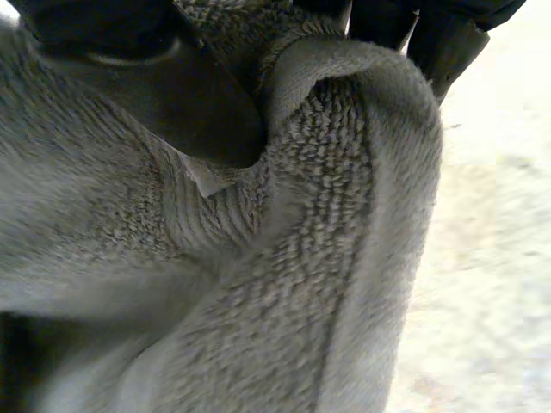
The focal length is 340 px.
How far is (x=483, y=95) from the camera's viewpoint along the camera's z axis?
59.4 centimetres

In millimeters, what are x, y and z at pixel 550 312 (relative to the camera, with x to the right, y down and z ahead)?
(435, 171, 526)

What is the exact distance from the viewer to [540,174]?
552 millimetres

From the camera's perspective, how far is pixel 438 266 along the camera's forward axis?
0.592m

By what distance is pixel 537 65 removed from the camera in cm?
56.8

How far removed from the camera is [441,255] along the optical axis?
592 millimetres

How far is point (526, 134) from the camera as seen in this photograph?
0.563m

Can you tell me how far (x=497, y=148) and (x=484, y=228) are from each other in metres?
0.140

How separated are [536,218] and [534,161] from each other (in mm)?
94

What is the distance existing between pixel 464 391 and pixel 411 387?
0.271ft

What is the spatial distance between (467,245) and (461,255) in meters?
0.018

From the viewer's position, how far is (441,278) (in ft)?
1.930

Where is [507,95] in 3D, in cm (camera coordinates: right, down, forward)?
(40.6, -18.6, 58.0)

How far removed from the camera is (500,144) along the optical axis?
22.73 inches

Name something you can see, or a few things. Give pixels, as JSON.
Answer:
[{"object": "towel", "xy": [327, 285]}]
